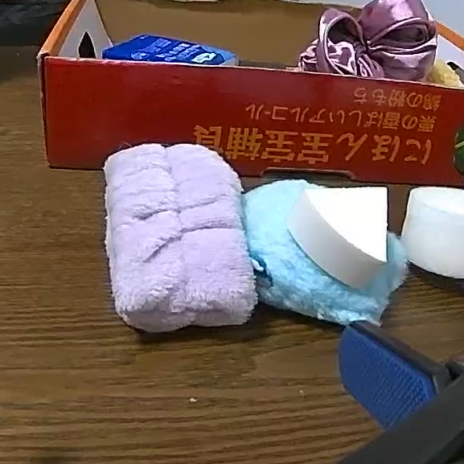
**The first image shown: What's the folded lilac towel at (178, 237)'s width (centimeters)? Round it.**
5

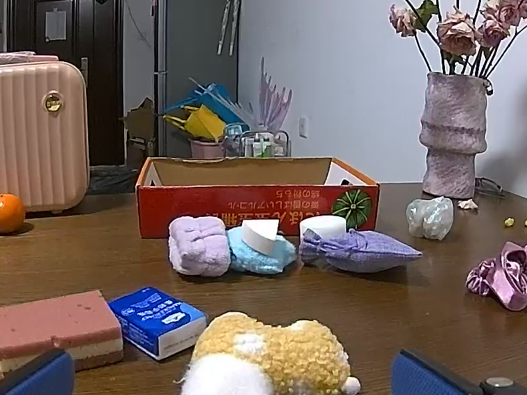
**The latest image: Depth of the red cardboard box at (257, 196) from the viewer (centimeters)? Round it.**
65

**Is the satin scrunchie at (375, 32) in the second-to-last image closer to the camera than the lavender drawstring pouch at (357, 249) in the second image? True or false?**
true

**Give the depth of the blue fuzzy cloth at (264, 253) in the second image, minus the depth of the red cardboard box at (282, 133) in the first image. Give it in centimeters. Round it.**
18

